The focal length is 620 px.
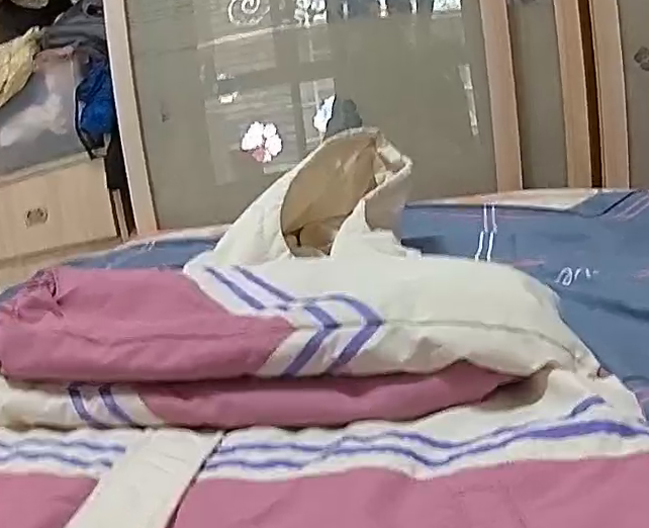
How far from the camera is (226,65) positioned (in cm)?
124.0

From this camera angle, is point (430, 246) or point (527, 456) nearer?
point (527, 456)

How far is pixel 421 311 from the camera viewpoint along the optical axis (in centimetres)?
36.0

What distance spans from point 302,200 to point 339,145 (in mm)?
110

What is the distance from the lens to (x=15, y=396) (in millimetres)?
391

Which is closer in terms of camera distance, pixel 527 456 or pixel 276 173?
pixel 527 456

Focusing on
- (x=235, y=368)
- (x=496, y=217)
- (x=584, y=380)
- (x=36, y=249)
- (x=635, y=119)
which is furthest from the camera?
(x=36, y=249)

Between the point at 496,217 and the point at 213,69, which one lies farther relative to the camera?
the point at 213,69

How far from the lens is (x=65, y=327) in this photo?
40.2 cm

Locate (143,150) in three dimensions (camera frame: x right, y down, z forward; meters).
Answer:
(-0.393, -0.256, 1.305)

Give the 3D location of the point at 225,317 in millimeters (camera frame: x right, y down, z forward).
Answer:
(-62, 32, 388)

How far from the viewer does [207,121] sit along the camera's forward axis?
1.277 meters

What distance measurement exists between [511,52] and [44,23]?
47.36 inches

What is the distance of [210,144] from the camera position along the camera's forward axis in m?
1.287

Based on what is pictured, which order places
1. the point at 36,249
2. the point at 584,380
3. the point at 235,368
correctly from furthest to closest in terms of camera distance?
1. the point at 36,249
2. the point at 235,368
3. the point at 584,380

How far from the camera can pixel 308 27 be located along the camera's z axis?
1.195 m

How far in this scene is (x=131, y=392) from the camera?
14.79 inches

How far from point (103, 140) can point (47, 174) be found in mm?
187

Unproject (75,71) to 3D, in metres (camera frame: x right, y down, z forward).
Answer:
(-0.594, -0.478, 1.363)

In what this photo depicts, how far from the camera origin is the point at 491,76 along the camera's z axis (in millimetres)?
1150

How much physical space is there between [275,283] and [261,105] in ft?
2.984

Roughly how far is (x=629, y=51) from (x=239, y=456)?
1.134 metres

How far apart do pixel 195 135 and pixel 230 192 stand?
14.7 centimetres
